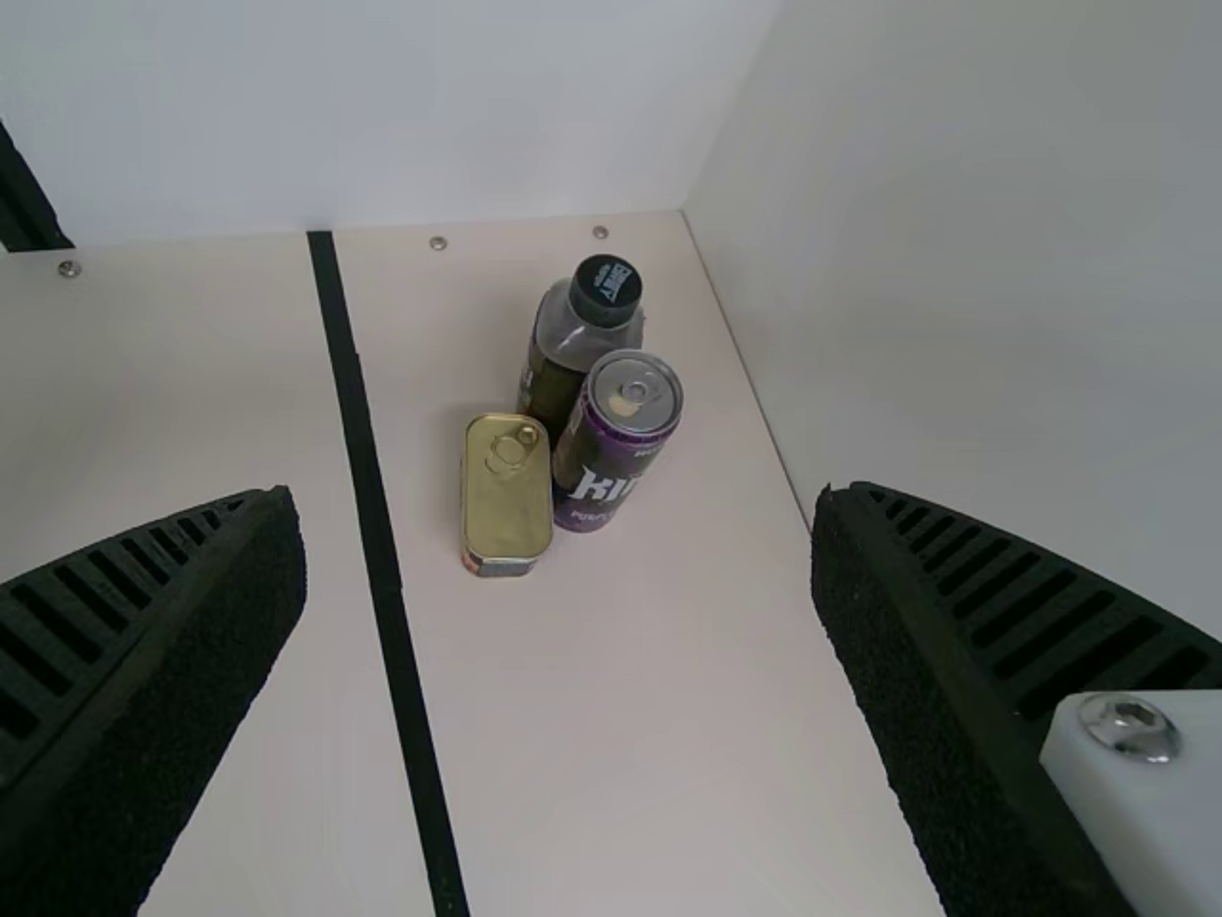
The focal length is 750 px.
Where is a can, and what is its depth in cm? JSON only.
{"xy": [631, 405], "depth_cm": 40.8}
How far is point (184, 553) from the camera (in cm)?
9.2
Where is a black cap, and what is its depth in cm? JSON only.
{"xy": [604, 291], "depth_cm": 41.7}
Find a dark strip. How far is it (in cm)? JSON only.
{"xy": [434, 830], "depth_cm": 42.9}
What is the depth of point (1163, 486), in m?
0.33
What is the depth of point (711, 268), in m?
0.66
